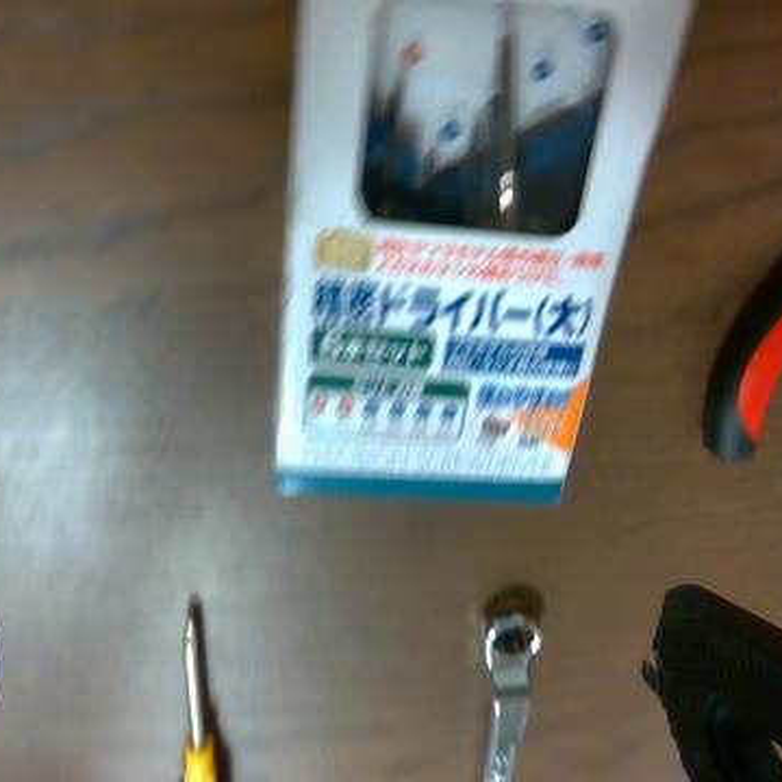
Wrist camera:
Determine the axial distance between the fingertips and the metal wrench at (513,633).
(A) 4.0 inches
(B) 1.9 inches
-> A
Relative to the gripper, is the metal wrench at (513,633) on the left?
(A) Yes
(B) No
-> B
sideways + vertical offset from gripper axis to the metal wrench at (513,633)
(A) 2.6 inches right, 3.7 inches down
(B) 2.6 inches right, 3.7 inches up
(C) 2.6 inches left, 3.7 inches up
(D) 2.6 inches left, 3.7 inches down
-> A
